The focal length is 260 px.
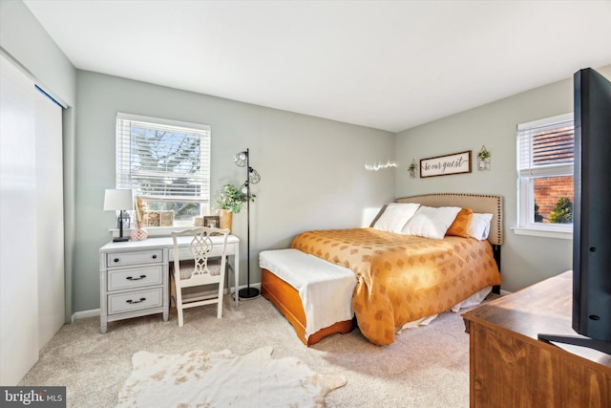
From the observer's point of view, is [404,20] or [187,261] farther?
[187,261]

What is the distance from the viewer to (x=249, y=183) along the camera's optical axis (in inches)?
129

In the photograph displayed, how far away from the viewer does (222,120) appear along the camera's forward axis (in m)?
3.16

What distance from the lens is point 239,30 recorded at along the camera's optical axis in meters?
1.95

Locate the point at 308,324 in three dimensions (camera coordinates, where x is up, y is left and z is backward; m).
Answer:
(-0.94, -0.03, -2.01)

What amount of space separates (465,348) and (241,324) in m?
1.90

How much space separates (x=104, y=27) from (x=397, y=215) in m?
3.79

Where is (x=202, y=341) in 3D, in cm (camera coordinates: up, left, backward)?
(-113, 84, -210)

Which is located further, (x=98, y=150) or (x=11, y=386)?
(x=98, y=150)

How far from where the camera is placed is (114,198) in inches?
93.1

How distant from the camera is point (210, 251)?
2.47m

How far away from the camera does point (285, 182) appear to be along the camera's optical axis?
3.57 meters

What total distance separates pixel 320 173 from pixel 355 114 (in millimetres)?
991

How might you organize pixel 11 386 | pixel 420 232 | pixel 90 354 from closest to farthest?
pixel 11 386, pixel 90 354, pixel 420 232

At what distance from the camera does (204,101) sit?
3062mm

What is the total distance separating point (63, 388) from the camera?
61.6 inches

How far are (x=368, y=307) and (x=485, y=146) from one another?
2732mm

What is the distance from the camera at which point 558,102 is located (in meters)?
2.71

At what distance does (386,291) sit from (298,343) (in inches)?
32.6

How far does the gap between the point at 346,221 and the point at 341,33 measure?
106 inches

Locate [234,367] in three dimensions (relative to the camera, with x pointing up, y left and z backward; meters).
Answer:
(-1.13, 0.49, -1.78)

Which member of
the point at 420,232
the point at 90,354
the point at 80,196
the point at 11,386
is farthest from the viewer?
the point at 420,232
